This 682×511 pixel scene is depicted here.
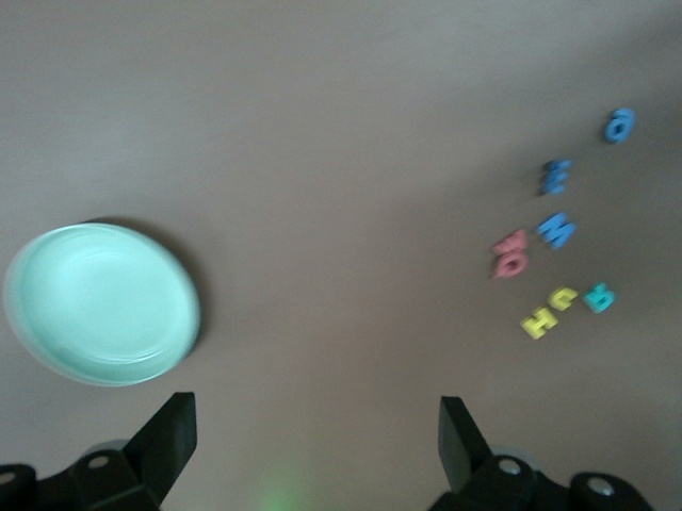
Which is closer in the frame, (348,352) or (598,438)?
(348,352)

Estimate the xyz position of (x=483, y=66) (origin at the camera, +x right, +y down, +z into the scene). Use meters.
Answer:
(0.146, -0.203, 0.430)

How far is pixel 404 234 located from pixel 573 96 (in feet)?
0.777

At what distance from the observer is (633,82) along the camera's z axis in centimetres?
44.6

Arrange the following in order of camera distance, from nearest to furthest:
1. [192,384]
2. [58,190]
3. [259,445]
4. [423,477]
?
[58,190], [192,384], [259,445], [423,477]

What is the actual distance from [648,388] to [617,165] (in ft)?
1.087

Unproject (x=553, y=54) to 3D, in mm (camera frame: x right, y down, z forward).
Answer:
(220, -216, 431)

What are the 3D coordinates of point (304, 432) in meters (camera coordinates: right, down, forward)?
(-0.055, 0.236, 0.563)

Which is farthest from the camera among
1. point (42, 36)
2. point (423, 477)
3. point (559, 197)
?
point (423, 477)

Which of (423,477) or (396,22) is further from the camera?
(423,477)

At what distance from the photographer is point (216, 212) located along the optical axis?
1.505 feet

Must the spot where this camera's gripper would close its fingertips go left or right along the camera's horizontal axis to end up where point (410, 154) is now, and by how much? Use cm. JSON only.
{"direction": "right", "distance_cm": 8.3}

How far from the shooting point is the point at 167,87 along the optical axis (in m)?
0.415

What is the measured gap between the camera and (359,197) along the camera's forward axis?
465 millimetres

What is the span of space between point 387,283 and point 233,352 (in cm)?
21.0

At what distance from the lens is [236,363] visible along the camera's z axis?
52.0 cm

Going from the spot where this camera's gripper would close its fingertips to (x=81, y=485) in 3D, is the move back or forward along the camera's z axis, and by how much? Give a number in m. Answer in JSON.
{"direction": "back", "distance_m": 0.069}

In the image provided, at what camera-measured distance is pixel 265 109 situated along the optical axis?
0.428m

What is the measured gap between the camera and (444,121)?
446 millimetres

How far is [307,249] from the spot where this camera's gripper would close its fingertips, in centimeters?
32.5

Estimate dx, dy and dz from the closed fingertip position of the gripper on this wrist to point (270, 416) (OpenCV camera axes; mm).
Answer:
(-89, 148, 386)

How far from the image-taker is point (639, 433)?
1.992ft

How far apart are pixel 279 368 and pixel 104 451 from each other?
43.0 centimetres

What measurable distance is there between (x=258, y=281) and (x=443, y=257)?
8.76 inches

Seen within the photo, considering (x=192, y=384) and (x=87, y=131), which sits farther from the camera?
(x=192, y=384)

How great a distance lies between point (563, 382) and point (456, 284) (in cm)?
22.4

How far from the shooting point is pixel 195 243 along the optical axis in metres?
0.468
